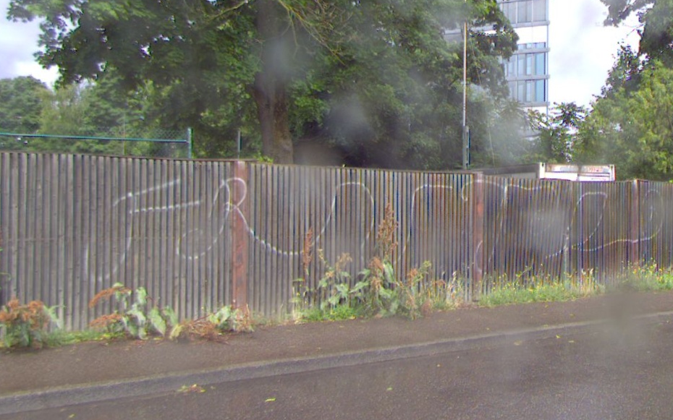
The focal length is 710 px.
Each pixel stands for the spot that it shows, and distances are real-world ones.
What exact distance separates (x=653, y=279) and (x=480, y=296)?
13.9ft

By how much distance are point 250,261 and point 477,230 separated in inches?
152

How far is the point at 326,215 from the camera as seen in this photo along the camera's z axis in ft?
33.6

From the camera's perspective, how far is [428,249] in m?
11.0

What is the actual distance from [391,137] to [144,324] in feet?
74.3

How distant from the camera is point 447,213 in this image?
36.9 ft

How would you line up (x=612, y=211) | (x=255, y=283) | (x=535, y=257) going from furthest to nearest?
(x=612, y=211)
(x=535, y=257)
(x=255, y=283)

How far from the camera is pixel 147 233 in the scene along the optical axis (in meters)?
9.18

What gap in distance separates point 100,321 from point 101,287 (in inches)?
22.8

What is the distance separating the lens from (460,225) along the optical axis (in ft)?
37.3

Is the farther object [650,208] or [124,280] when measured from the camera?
[650,208]

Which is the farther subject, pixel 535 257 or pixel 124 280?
pixel 535 257

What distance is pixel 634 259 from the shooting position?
1334 cm

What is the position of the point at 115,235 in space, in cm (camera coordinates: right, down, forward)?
(-258, 29, 900)

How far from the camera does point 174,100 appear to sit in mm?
20146

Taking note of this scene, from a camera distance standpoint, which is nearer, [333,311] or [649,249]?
[333,311]

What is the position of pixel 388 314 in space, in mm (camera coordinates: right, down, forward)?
(734, 1398, 9916)

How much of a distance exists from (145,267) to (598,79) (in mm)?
19947

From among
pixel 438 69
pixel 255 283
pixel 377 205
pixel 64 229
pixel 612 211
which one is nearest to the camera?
pixel 64 229

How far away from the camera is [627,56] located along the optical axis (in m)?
22.6

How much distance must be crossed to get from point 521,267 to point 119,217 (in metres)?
6.51

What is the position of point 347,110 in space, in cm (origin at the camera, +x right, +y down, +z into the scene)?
(59, -434, 3271)

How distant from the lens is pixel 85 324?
8.68 meters
